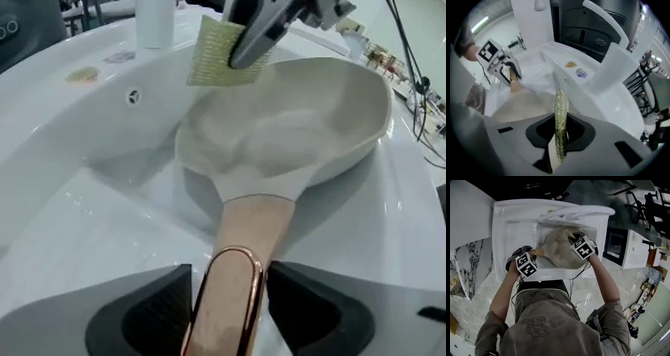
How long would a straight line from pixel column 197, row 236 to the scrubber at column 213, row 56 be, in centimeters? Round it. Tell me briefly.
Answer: About 19 cm.
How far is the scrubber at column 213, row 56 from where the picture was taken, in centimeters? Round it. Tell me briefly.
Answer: About 19 cm.
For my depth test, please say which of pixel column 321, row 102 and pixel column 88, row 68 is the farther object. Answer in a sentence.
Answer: The more distant is pixel column 321, row 102.
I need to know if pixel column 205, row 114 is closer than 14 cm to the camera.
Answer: no
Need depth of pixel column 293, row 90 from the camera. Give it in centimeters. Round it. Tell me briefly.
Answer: 30 cm, roughly.
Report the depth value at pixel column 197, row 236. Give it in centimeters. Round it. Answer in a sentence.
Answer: The camera is 13 cm from pixel column 197, row 236.
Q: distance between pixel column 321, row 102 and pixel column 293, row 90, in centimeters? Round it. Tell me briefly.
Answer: approx 6 cm
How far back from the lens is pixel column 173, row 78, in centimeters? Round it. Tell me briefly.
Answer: Close to 25 cm.
